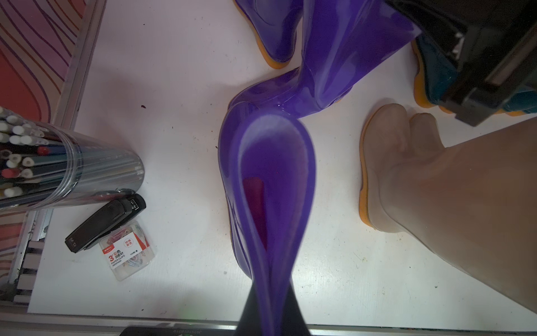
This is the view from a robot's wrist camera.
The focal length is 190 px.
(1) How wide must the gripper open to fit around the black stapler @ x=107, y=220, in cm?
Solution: 3 centimetres.
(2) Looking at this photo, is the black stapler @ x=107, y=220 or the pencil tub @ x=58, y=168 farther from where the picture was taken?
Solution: The black stapler.
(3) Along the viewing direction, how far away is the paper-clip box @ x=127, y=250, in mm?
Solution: 292 millimetres.
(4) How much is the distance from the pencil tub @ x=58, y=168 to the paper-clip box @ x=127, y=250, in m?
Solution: 0.17 metres.
